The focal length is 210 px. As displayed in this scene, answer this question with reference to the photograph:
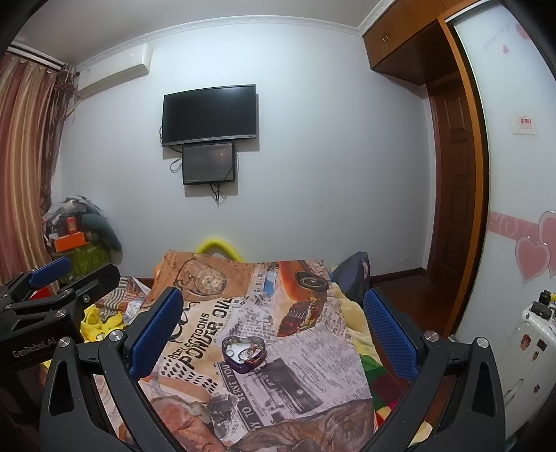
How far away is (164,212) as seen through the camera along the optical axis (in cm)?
156.5

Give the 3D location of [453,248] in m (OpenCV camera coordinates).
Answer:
(1.674, 0.167, 1.435)

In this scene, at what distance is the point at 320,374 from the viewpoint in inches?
14.30

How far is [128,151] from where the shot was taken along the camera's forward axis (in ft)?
4.67

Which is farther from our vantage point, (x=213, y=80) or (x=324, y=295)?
(x=213, y=80)

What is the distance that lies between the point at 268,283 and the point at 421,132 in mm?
2044

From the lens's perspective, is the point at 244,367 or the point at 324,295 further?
the point at 324,295

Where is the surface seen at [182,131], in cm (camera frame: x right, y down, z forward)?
(-65.6, -72.8, 137.9)

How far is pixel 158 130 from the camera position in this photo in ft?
4.65

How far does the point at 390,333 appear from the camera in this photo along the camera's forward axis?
8.3cm

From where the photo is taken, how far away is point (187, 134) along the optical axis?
1.39 meters

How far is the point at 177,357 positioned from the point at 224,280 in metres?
0.46

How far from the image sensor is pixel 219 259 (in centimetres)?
106.9

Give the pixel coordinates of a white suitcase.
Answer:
[521, 347]

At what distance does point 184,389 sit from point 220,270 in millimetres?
645

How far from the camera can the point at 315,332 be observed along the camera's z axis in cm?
51.2

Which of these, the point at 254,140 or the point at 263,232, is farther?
the point at 263,232

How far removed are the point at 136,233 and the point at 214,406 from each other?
169.2 cm
